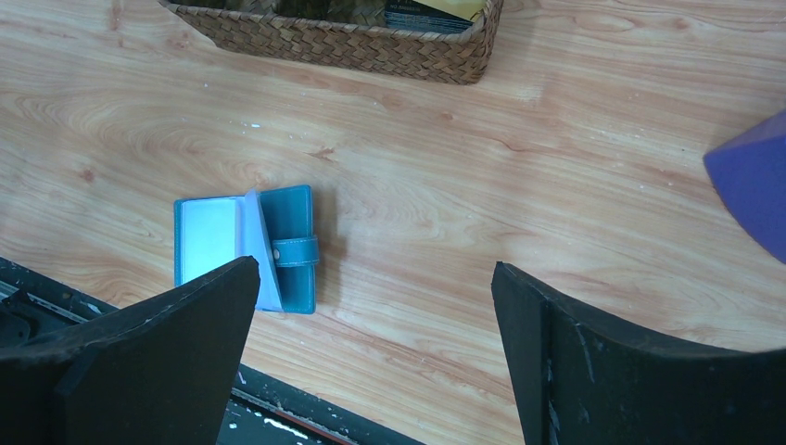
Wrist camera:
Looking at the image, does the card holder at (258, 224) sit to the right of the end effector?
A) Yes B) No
B
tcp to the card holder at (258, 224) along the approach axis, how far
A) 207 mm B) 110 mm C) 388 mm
B
